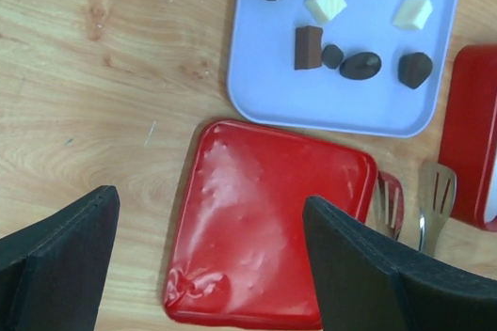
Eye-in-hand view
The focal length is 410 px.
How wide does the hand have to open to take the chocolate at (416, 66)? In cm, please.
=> 3.0
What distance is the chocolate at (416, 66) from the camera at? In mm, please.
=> 375
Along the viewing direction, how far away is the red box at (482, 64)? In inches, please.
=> 15.3
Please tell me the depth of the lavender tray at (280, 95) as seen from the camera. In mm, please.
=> 361
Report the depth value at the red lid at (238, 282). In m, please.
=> 0.383
